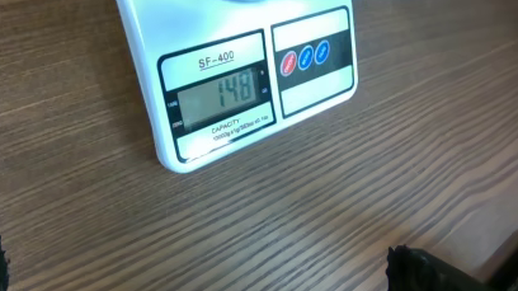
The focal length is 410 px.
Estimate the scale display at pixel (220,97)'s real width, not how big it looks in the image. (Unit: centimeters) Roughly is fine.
about 2 centimeters

